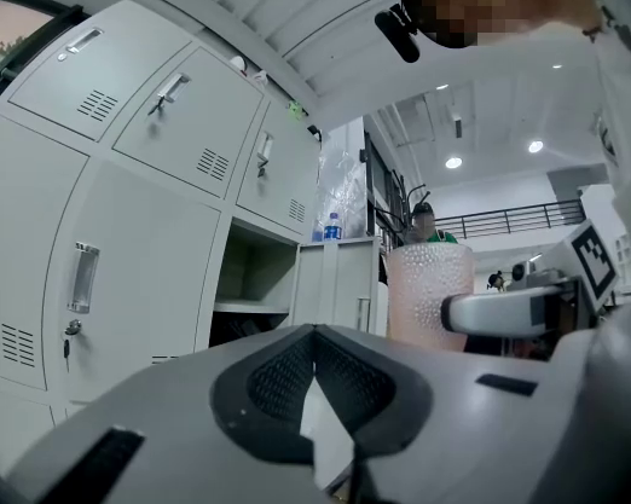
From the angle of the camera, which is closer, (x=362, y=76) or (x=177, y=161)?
(x=177, y=161)

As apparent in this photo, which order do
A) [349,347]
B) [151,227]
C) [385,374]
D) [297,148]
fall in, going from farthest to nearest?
[297,148] → [151,227] → [349,347] → [385,374]

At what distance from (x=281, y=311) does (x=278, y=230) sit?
0.827 feet

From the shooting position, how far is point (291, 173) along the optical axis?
56.2 centimetres

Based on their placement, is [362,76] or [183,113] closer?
[183,113]

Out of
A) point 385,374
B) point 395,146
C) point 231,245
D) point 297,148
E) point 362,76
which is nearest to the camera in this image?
point 385,374

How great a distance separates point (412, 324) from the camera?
0.12m

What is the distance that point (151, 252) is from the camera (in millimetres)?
257

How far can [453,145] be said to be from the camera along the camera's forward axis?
382.9 cm

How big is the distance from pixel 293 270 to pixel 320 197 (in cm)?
30.4

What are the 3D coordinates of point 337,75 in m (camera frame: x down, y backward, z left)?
(-1.462, -1.128, -0.206)

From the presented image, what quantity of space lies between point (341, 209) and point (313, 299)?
17.79 inches

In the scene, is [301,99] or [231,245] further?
[301,99]

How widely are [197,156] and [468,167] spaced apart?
674.4cm

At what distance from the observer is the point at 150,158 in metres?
0.25

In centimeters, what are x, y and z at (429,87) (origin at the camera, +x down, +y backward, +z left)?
(-113.7, -88.1, -82.8)

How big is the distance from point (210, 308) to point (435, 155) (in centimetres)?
616.2

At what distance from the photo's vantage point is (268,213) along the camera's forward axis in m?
0.48

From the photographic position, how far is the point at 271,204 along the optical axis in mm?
489

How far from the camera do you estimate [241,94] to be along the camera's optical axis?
0.40m

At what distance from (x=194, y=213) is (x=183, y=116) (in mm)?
230

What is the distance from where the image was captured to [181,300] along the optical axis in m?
0.30

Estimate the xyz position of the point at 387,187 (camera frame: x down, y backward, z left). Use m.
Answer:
(-1.781, -4.785, -2.041)
